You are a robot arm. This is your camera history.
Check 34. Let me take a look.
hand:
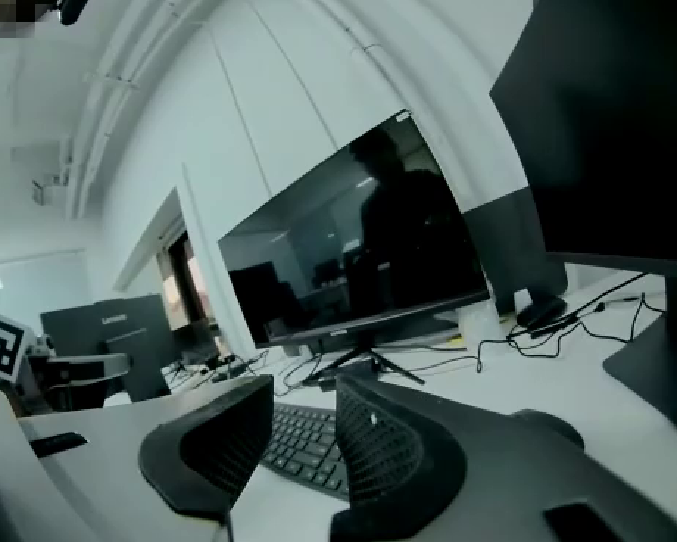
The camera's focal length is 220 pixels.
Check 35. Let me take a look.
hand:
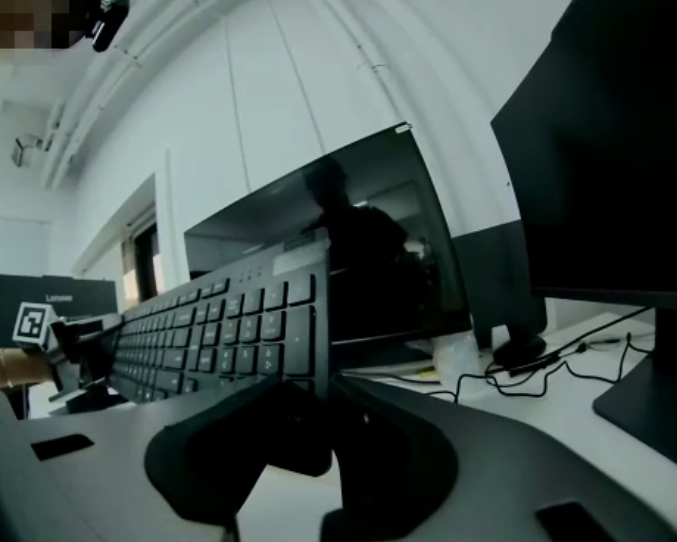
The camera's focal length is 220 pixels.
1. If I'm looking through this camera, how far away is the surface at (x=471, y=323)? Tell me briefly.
That's 333mm.
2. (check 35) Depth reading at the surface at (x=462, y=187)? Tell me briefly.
Estimated at 521mm.
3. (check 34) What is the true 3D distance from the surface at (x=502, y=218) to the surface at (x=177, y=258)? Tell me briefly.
Straight line: 2076mm.
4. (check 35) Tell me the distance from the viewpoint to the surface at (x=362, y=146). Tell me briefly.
Its depth is about 375mm.
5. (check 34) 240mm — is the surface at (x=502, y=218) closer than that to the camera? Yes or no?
no
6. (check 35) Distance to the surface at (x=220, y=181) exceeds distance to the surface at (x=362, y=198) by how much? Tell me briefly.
Estimated 398mm.
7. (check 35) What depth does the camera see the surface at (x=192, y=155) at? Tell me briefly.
Looks like 831mm.
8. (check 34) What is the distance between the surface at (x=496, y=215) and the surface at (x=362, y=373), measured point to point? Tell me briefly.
I'd say 426mm.
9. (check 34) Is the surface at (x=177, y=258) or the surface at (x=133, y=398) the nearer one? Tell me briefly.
It's the surface at (x=133, y=398).
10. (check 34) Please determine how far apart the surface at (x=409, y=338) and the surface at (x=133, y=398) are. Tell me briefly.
Around 878mm, point to point.
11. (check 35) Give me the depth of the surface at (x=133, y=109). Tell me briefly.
Around 1069mm.
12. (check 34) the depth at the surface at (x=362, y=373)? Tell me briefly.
It's roughly 443mm from the lens.
